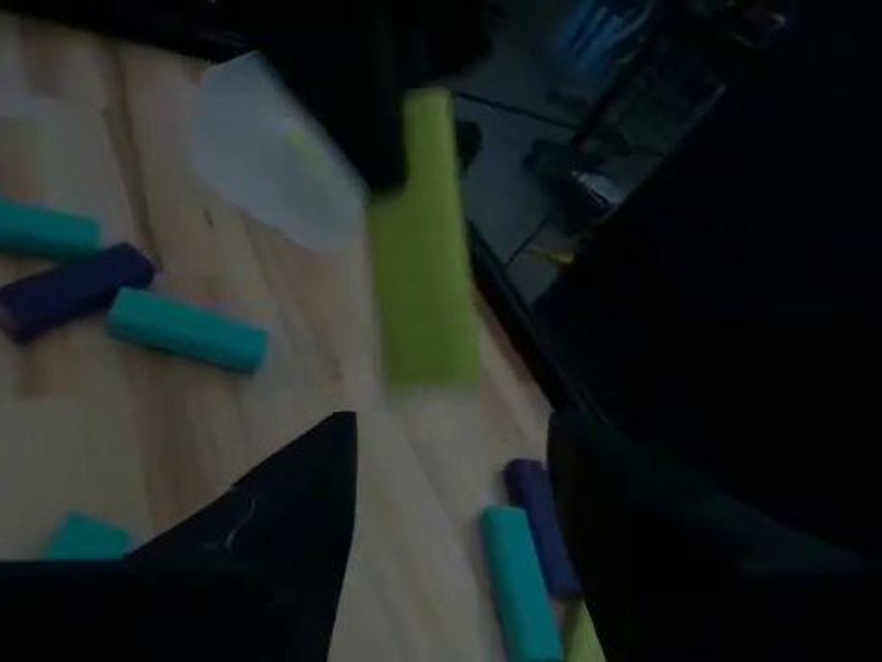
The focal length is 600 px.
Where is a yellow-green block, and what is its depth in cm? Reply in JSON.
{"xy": [418, 219], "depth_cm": 15.6}
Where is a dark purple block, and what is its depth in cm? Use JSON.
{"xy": [70, 291], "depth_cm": 27.7}
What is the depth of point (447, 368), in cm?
15.7
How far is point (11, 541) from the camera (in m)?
0.213
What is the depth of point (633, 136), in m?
3.284
